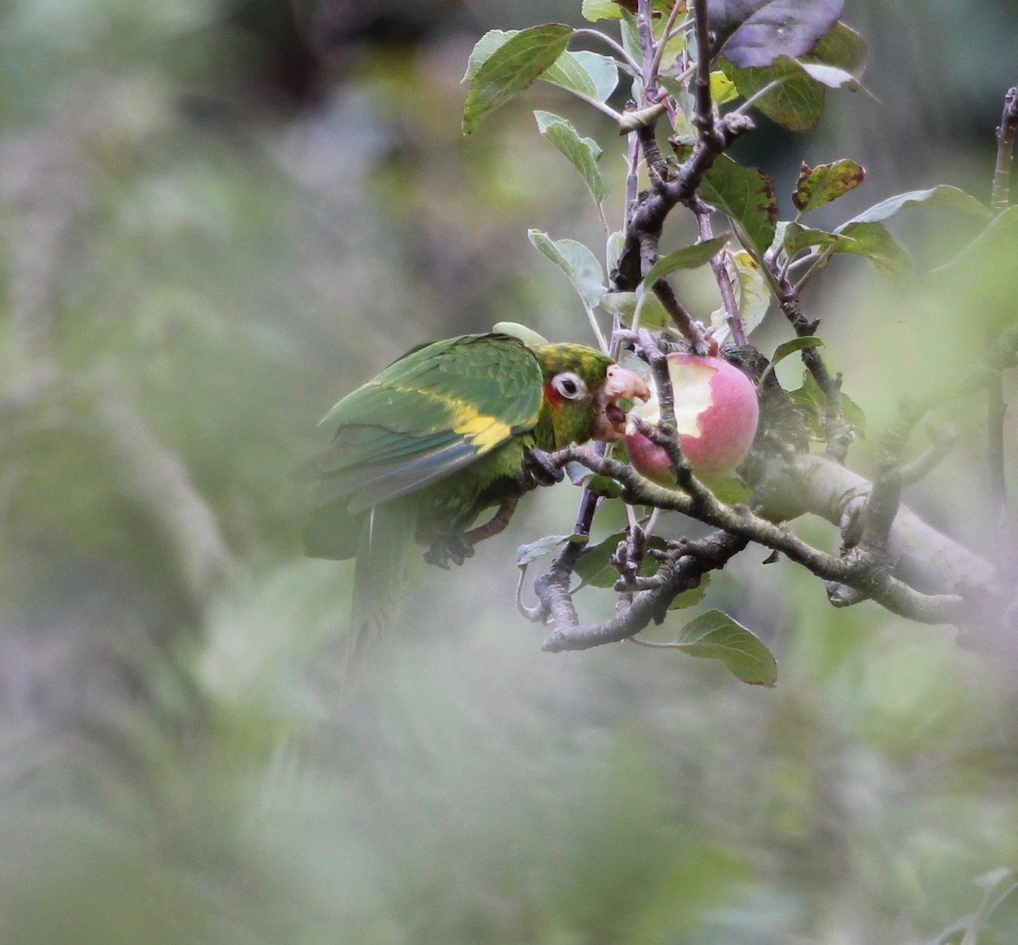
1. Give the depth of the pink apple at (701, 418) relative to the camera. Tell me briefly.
The estimated depth of the pink apple at (701, 418) from the camera is 65 cm.
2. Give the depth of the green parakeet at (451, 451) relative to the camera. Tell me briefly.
The estimated depth of the green parakeet at (451, 451) from the camera is 80 cm.
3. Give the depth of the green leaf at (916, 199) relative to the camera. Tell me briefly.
The estimated depth of the green leaf at (916, 199) from the camera is 62 cm.
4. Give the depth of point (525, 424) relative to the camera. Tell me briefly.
The estimated depth of point (525, 424) from the camera is 82 cm.
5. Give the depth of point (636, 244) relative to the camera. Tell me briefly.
The estimated depth of point (636, 244) from the camera is 66 cm.
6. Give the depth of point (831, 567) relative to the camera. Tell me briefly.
The estimated depth of point (831, 567) from the camera is 62 cm.
